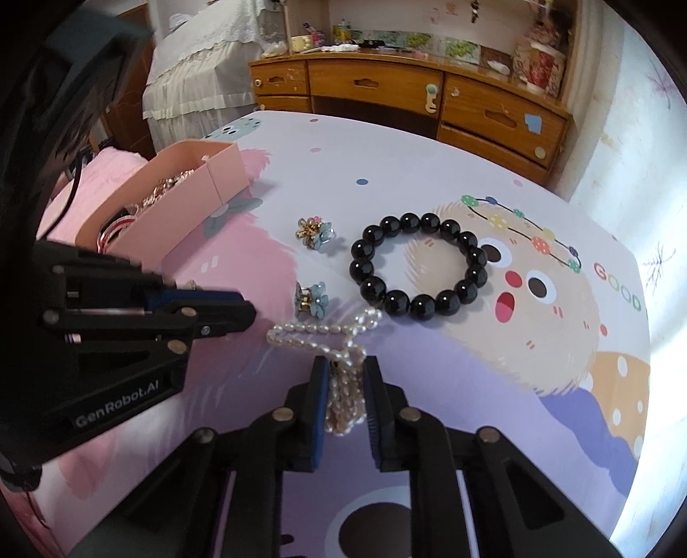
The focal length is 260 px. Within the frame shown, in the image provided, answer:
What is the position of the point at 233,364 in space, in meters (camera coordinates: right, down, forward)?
(-0.064, 0.039, 0.138)

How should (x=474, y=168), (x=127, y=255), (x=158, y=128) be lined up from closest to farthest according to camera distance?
(x=127, y=255) < (x=474, y=168) < (x=158, y=128)

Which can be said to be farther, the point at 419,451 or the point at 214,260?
the point at 214,260

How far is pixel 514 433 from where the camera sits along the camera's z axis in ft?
0.350

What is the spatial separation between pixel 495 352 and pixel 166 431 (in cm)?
20.0

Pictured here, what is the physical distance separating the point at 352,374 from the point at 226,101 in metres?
1.329

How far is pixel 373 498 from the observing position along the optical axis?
97 millimetres

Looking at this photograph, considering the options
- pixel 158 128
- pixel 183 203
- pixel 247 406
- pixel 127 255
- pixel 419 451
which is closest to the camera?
pixel 419 451

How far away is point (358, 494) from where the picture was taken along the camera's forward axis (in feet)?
0.325

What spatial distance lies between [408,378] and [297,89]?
3.483 feet

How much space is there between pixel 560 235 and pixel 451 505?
0.846ft

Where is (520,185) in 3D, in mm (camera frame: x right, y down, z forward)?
(197, -125, 228)

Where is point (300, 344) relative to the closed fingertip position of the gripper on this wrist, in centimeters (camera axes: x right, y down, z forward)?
(-2.5, -1.0, 1.2)

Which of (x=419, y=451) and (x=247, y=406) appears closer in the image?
(x=419, y=451)

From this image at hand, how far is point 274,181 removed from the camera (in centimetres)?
23.4

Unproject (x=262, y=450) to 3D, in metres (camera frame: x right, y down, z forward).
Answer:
(-0.023, 0.042, 0.060)

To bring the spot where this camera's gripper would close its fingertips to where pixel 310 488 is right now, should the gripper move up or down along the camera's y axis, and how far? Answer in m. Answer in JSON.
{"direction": "down", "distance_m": 0.056}

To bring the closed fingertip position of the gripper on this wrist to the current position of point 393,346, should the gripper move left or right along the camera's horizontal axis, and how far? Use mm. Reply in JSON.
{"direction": "right", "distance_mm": 26}

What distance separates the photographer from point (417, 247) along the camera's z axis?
17.8 cm

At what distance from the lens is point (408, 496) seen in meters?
0.096

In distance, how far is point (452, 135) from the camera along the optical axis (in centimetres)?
59.9

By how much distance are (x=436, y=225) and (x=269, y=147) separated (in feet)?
0.779

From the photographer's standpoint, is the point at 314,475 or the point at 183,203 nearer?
the point at 314,475

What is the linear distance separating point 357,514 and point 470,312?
0.130m

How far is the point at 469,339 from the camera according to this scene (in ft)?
0.457

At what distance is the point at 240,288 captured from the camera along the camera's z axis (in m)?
0.166

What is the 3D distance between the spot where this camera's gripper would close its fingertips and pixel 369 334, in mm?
25
